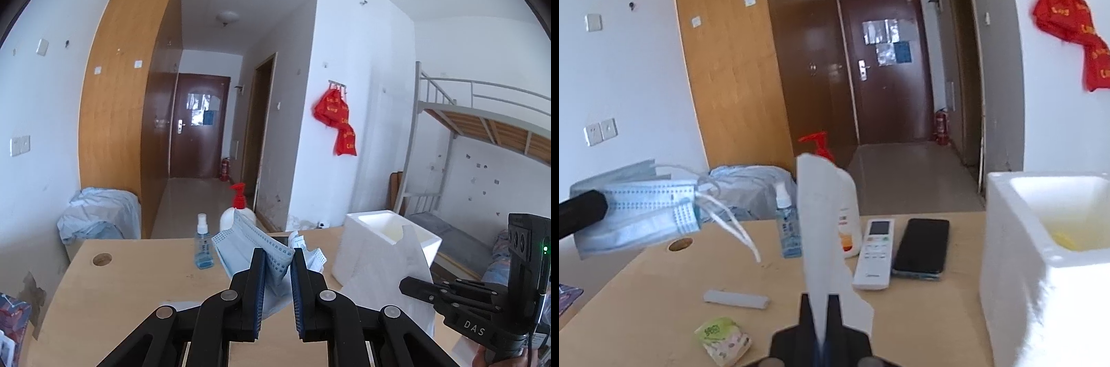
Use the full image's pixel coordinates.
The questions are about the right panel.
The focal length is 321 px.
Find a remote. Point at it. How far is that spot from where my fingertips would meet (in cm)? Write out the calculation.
Where the fingertips would meet: at (821, 308), depth ≈ 12.9 cm
Remote: at (874, 254), depth ≈ 46.9 cm
Ahead = object depth − fingertip depth = 46.9 − 12.9 = 34.0 cm
Right of the fingertips ≈ 8.2 cm
Down from the fingertips ≈ 1.4 cm
Total distance = √(ahead² + right² + down²) = √(34.0² + 8.2² + 1.4²) = 35.0 cm
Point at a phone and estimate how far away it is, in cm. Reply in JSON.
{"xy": [922, 248], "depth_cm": 47.3}
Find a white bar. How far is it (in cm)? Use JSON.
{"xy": [736, 298], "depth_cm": 45.0}
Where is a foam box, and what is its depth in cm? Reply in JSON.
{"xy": [1073, 277], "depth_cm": 15.9}
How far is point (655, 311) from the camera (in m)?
0.45
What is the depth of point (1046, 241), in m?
0.19
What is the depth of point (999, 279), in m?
0.28
